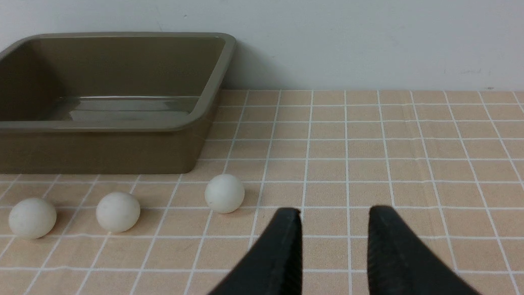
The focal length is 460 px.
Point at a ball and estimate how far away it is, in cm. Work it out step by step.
Position in the image: (224, 190)
Opposite edges: (215, 211), (233, 176)
Size in the image = √((233 - 215)² + (211 - 176)²) = 39 px
Real size ≈ 4.0 cm
Depth = focal length · real size / size in the image = 460 · 4.0 / 39 = 47.2 cm
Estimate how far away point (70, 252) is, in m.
0.449
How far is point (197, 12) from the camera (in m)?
0.638
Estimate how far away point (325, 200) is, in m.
0.499
